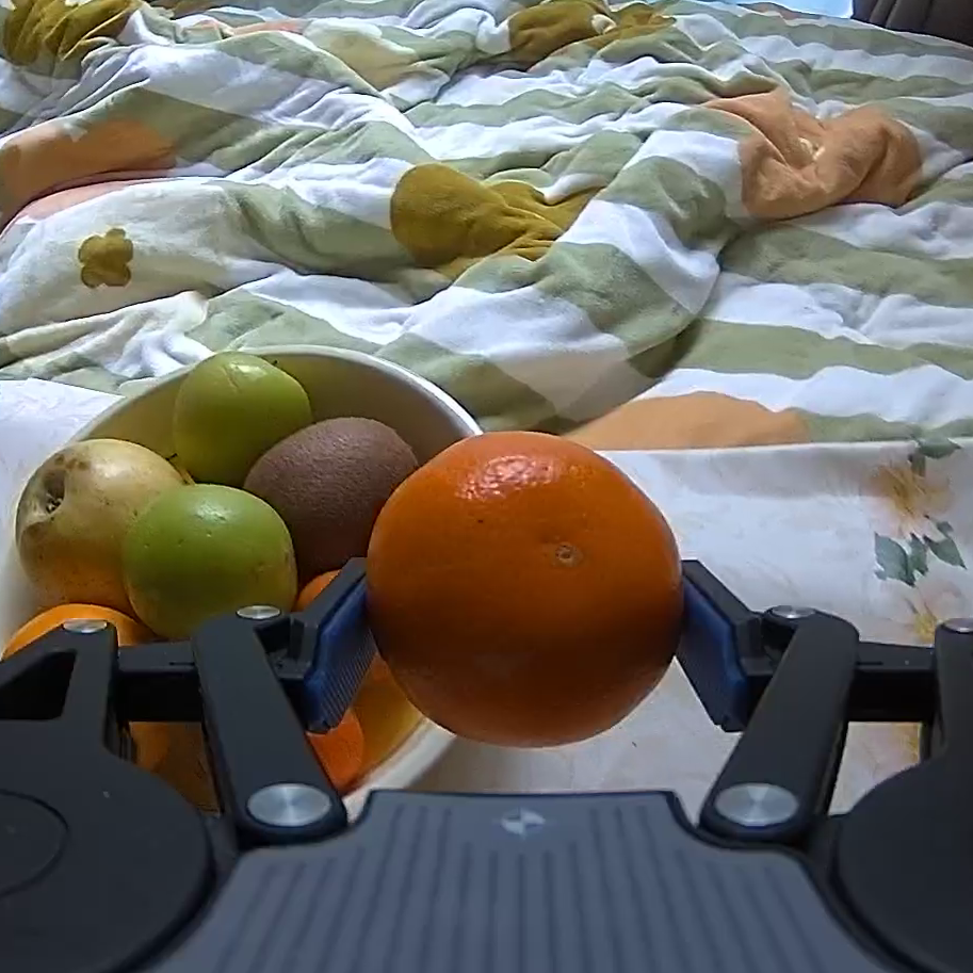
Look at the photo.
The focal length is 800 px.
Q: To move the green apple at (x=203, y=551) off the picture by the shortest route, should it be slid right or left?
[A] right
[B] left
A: [B] left
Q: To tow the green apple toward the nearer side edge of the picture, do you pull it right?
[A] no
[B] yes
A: [A] no
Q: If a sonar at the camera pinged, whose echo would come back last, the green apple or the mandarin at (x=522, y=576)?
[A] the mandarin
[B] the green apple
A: [B] the green apple
